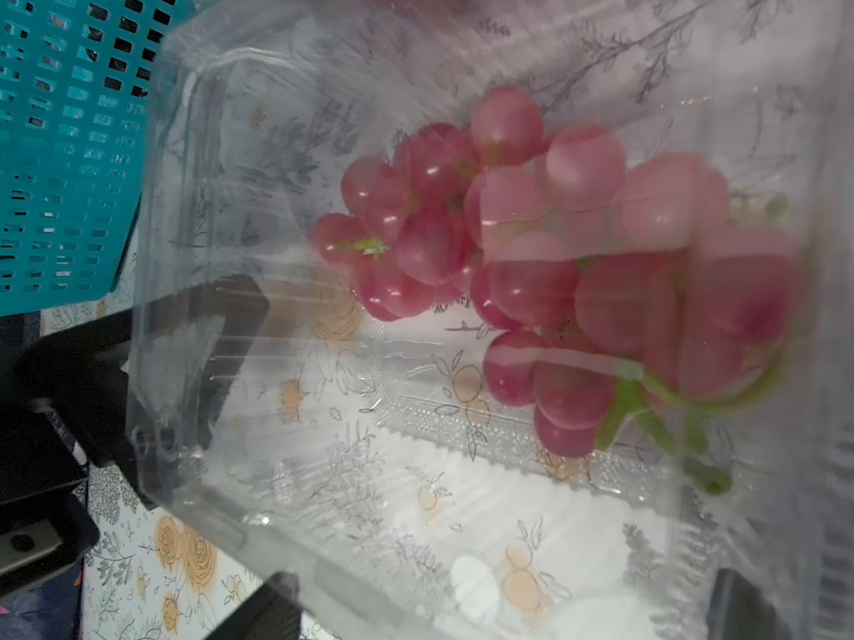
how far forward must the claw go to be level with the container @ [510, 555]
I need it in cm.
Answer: To be level with the container @ [510, 555], the gripper must still advance 3.7 centimeters.
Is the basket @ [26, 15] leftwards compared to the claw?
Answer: yes
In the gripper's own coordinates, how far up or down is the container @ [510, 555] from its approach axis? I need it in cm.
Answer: For the arm to point straight at the container @ [510, 555], its up/down shift in the gripper frame is 3.4 centimeters down.
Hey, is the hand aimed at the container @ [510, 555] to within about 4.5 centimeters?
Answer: yes
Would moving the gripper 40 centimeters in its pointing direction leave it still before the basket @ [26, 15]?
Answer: no
